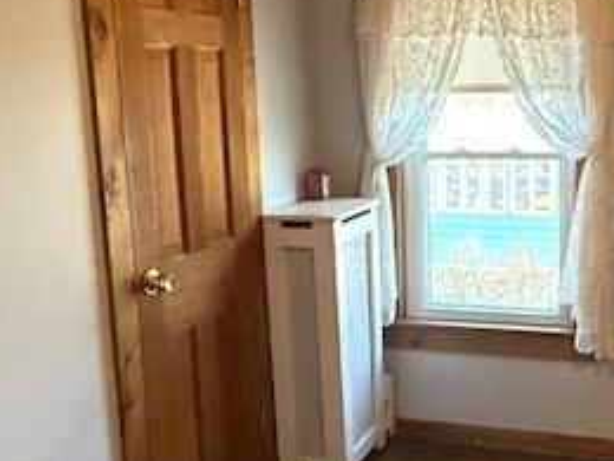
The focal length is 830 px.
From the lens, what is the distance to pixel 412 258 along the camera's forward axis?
137 inches

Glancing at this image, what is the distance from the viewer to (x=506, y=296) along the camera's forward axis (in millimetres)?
3352

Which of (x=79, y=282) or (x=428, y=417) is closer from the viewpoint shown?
(x=79, y=282)

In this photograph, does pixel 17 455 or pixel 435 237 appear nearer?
pixel 17 455

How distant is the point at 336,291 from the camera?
2.99 metres

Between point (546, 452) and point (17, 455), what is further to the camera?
point (546, 452)

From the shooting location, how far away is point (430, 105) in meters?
3.22

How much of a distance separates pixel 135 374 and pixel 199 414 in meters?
0.40

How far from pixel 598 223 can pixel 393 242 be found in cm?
86

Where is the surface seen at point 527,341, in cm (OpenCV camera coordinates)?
(89, 45, 327)

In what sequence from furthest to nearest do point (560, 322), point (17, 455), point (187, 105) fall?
point (560, 322), point (187, 105), point (17, 455)

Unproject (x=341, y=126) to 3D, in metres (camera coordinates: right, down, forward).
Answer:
(0.15, -0.43, 3.48)

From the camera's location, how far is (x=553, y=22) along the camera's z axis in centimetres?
296

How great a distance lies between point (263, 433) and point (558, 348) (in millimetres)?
1185

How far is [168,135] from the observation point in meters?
2.60

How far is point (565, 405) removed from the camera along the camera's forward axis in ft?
10.7

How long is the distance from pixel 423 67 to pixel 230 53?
0.78m

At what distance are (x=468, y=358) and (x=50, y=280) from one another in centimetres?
180

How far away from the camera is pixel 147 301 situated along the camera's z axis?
2.52 metres

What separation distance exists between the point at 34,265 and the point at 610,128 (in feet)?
6.61

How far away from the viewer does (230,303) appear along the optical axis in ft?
9.58

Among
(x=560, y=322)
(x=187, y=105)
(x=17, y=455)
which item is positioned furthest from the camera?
(x=560, y=322)

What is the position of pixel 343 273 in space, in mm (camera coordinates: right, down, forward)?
(142, 154, 3035)
